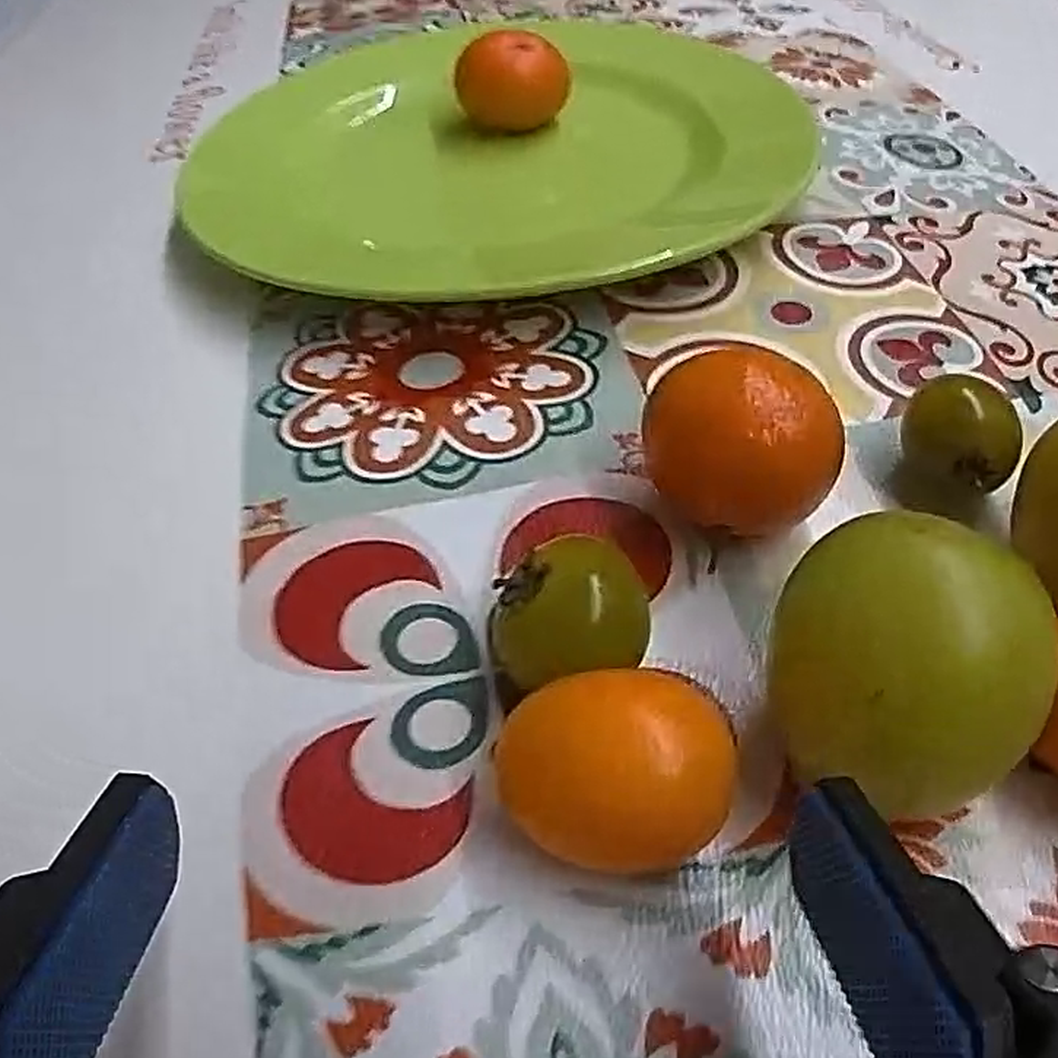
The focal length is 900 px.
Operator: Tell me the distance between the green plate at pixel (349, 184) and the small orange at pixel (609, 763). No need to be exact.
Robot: 23 centimetres
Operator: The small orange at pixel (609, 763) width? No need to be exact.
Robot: 4 centimetres
